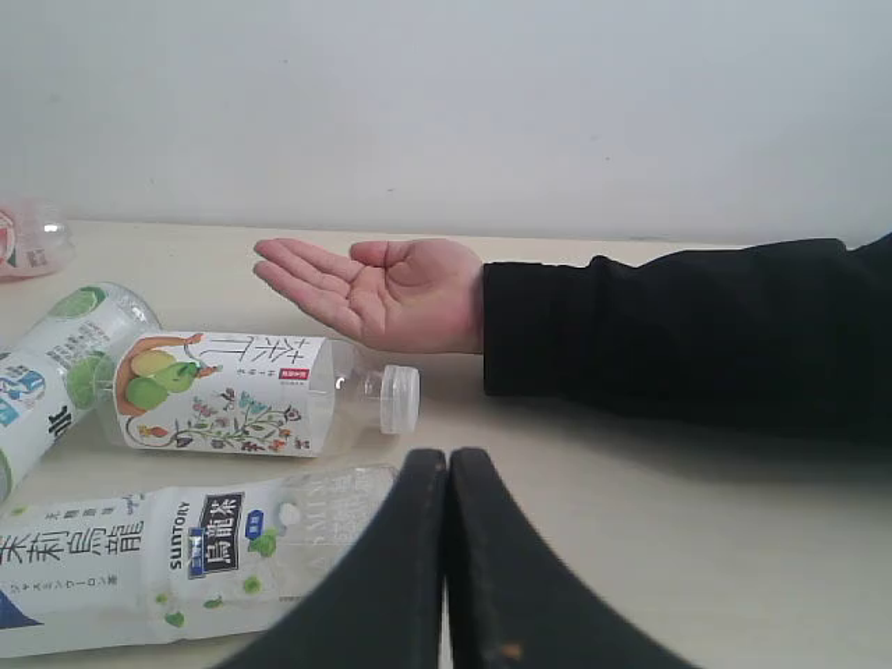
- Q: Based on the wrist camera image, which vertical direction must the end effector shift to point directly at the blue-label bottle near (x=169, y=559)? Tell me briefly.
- Down, in its own frame.
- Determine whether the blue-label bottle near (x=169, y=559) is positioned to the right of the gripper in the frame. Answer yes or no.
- no
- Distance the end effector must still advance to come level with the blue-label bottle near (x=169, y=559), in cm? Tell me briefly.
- 12.4 cm from the fingertips.
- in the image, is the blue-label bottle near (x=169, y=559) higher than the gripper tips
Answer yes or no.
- No.
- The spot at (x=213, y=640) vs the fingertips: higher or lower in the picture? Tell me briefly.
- In the picture, the spot at (x=213, y=640) appears lower than the fingertips.
